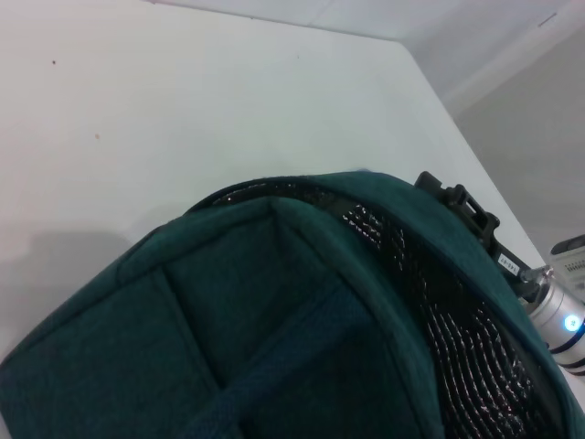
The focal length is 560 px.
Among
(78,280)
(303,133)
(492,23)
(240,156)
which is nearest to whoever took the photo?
(78,280)

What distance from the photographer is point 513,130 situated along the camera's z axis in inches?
63.43

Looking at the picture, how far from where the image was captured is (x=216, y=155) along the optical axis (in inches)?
17.30

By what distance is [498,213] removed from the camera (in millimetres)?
799

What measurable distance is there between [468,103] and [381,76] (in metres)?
0.948

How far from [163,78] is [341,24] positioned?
33.2cm

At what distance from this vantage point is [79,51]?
392 millimetres

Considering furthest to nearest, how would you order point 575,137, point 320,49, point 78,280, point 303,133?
point 575,137 → point 320,49 → point 303,133 → point 78,280

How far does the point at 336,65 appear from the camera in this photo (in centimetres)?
66.9

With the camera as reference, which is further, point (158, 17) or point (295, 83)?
point (295, 83)

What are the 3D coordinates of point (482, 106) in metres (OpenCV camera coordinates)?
(0.569, -0.337, 1.635)

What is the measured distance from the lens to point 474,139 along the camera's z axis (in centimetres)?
167.1

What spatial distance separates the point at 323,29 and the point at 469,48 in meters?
0.510

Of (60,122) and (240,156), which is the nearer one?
(60,122)

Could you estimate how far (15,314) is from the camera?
0.908 feet

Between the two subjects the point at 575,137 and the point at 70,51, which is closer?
the point at 70,51

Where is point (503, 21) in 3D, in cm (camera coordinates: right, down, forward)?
(39.7, -36.9, 103.3)

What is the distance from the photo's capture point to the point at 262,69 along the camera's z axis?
550 mm

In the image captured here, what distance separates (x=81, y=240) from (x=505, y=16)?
3.073 ft

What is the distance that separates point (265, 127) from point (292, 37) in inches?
6.58

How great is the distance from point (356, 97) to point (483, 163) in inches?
44.39

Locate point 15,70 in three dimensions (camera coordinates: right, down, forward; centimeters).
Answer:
(-16.7, -9.3, 34.7)

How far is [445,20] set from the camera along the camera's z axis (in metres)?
0.872
